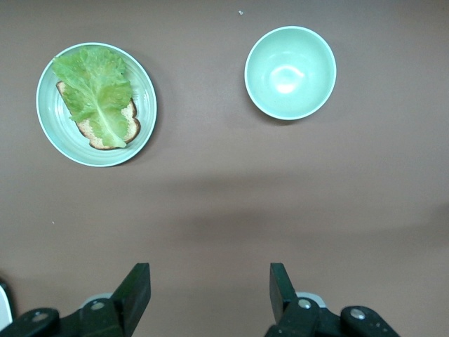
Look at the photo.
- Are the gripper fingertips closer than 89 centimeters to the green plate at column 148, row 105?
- yes
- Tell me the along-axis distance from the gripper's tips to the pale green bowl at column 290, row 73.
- 29.4 centimeters
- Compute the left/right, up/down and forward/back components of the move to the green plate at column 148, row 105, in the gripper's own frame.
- 12.2 centimeters left, 14.7 centimeters up, 30.6 centimeters forward
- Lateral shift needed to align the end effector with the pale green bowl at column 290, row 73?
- 11.4 centimeters right
